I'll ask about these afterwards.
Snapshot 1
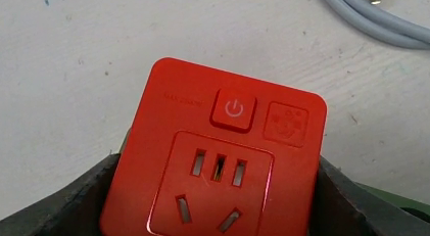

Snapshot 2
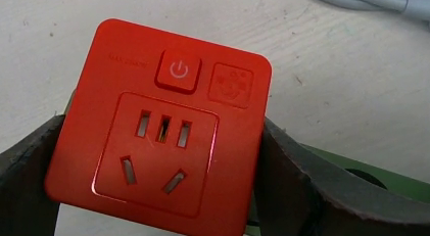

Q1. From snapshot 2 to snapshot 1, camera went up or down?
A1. up

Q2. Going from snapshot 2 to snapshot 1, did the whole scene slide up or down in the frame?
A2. down

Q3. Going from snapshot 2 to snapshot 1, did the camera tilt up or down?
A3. up

